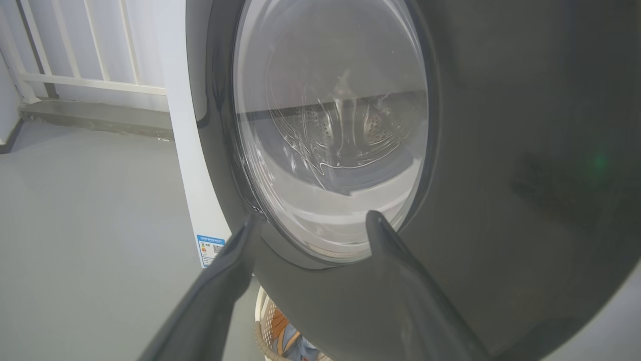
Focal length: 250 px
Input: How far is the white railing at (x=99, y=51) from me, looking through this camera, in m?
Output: 1.053 m.
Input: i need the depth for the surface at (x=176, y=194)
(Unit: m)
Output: 0.892 m.
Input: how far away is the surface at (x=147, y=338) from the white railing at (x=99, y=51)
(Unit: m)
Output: 1.281 m.
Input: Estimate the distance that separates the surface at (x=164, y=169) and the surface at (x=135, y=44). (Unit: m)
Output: 0.571 m.
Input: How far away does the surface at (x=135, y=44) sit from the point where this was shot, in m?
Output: 1.036 m.
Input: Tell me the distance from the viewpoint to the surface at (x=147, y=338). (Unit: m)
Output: 0.483 m.
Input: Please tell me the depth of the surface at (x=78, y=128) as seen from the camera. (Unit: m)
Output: 1.235 m.
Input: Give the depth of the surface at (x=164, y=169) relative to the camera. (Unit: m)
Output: 1.034 m.
